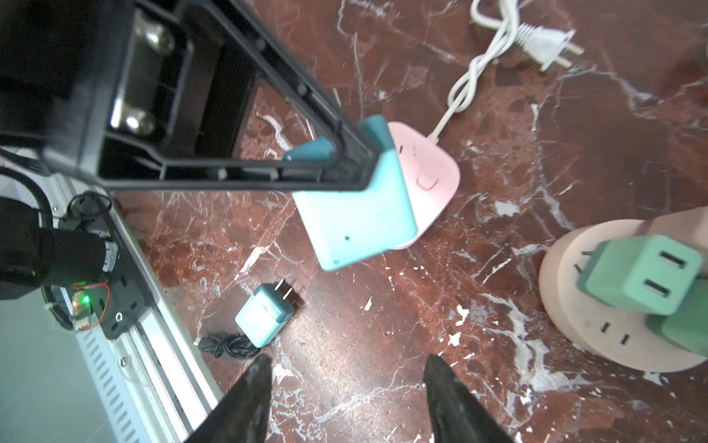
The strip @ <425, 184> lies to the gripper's right.
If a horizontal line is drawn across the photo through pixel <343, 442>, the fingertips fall above it.
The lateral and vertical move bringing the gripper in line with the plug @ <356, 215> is 1 cm right and 5 cm up.
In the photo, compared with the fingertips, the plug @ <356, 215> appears higher.
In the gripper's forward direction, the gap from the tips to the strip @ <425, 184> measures 16 cm.
